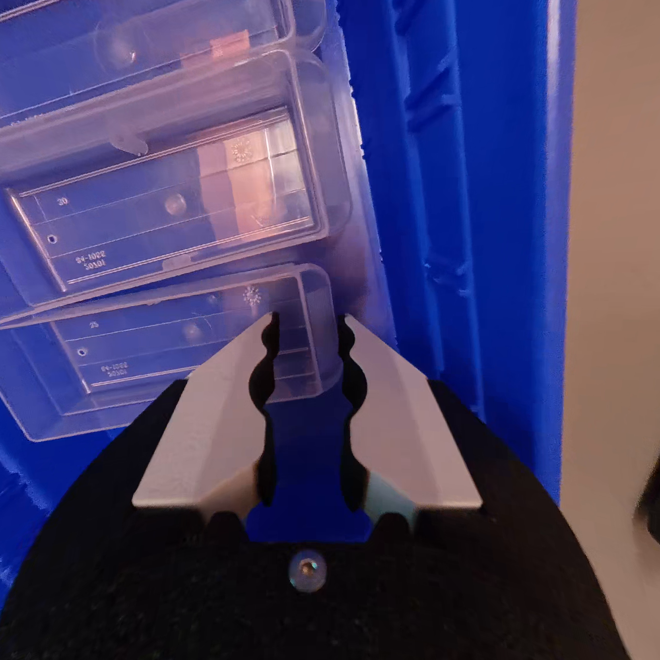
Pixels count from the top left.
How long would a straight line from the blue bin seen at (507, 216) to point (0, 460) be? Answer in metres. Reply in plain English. The blue bin seen at (507, 216) and point (0, 460) sit about 0.208 metres from each other.
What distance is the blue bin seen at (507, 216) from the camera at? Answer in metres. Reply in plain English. In camera coordinates, the blue bin seen at (507, 216) has a depth of 0.073 metres.
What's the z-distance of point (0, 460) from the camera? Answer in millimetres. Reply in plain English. The estimated depth of point (0, 460) from the camera is 128 millimetres.
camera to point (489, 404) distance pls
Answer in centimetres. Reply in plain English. From the lens, point (489, 404) is about 10.0 centimetres away.
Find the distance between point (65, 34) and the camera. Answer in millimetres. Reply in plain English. Point (65, 34) has a depth from the camera of 126 millimetres.
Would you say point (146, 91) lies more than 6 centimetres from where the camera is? yes
